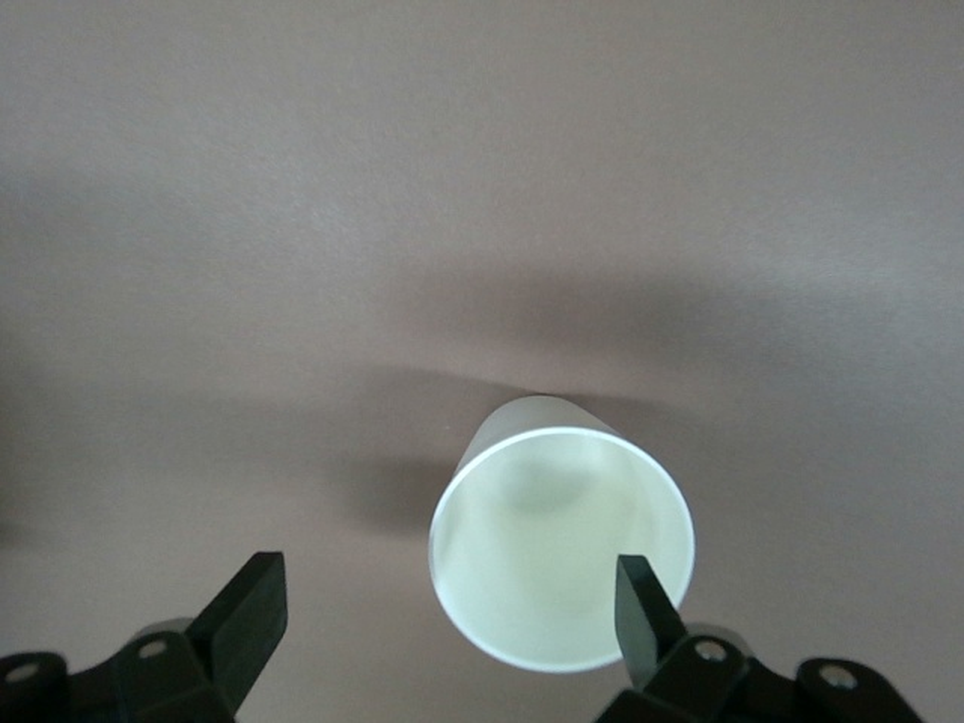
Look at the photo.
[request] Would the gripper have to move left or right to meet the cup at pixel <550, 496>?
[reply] right
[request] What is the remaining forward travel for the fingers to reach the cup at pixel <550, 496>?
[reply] around 0.086 m
